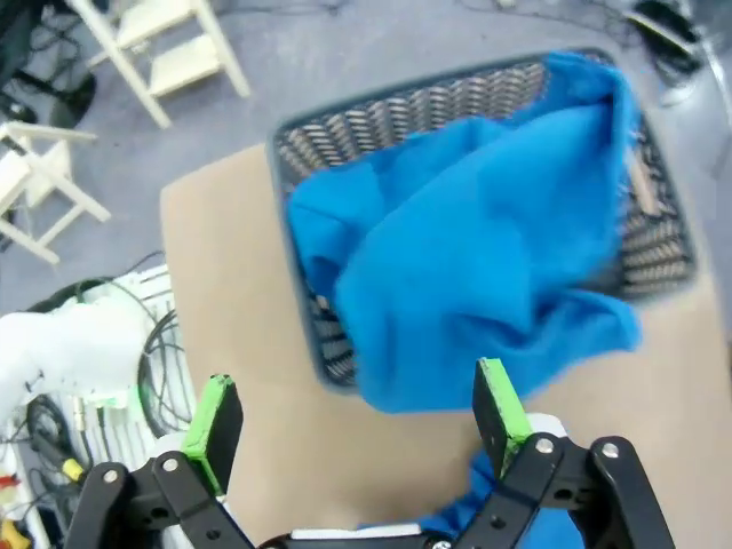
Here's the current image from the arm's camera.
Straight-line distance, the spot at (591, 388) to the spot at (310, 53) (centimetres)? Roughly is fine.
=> Approximately 153 cm.
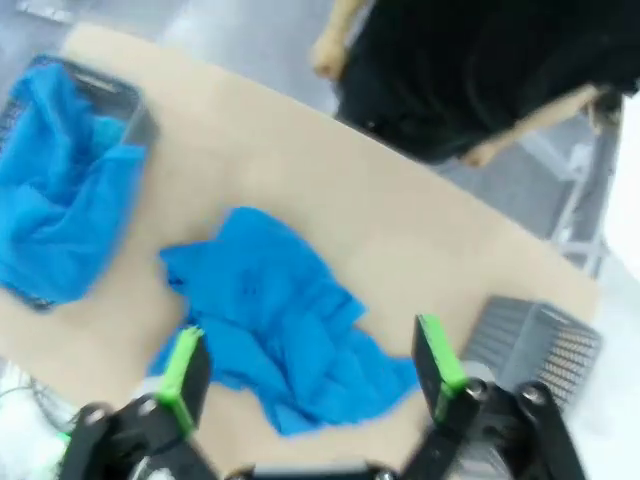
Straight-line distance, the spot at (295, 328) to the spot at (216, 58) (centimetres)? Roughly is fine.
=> Approximately 129 cm.
